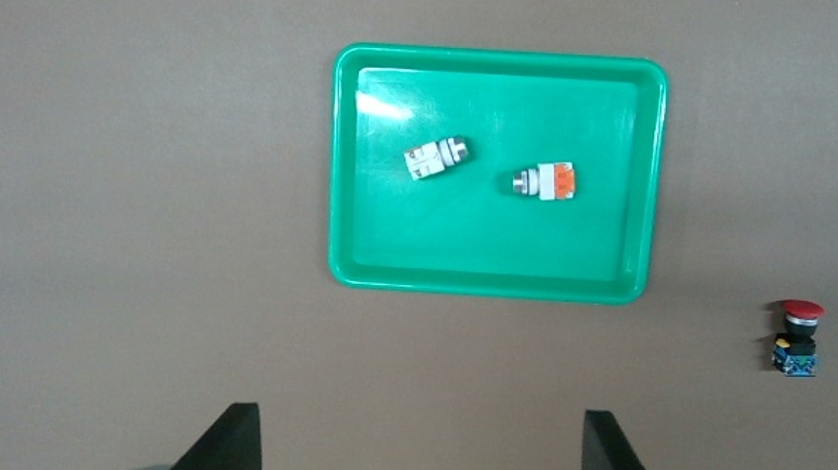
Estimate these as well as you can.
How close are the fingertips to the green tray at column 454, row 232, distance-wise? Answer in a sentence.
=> The green tray at column 454, row 232 lies roughly 44 centimetres from the fingertips.
